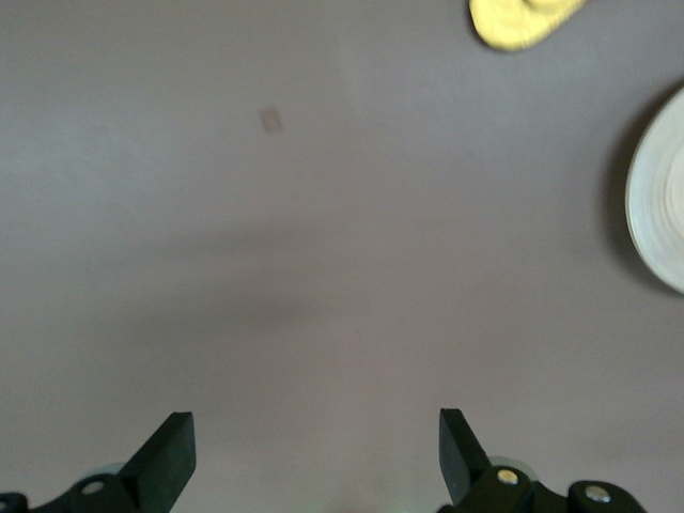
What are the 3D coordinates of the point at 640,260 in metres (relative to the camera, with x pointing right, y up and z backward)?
(0.400, 0.001, -0.556)

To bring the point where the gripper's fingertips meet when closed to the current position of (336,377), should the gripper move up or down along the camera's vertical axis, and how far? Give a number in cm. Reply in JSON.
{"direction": "down", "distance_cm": 11.0}

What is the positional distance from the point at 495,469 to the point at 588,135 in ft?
1.758

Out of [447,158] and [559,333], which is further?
[559,333]

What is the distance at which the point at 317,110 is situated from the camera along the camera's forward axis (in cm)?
52.3

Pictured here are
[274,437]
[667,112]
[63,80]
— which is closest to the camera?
[667,112]

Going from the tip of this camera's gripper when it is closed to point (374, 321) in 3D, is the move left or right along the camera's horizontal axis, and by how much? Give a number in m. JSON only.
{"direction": "right", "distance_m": 0.052}

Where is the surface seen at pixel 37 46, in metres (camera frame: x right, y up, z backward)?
(-0.385, 0.269, -0.515)

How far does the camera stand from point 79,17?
505mm

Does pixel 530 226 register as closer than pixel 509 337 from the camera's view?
Yes

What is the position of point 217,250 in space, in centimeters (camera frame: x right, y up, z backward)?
(-17.6, 1.5, -57.1)

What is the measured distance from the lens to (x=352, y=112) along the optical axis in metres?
0.522

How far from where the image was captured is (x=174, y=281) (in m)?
0.584

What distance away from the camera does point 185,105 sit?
0.527 meters

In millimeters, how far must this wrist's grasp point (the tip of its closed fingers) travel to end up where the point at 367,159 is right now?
420

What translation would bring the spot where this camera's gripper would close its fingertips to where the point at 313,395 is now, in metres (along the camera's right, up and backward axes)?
(-0.037, -0.140, -0.456)

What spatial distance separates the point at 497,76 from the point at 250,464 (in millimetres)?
663

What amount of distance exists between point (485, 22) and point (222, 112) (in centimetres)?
33.6

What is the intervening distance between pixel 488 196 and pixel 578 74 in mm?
178

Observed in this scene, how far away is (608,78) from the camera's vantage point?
50.2 centimetres

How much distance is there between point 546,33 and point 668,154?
0.208 meters

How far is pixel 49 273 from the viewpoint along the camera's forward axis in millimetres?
588

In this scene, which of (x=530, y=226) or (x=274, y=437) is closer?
(x=530, y=226)

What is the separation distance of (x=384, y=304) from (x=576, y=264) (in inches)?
10.50

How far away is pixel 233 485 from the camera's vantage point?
66.7 cm

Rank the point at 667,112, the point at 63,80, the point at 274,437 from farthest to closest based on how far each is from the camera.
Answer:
the point at 274,437, the point at 63,80, the point at 667,112

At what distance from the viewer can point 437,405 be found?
2.027 feet
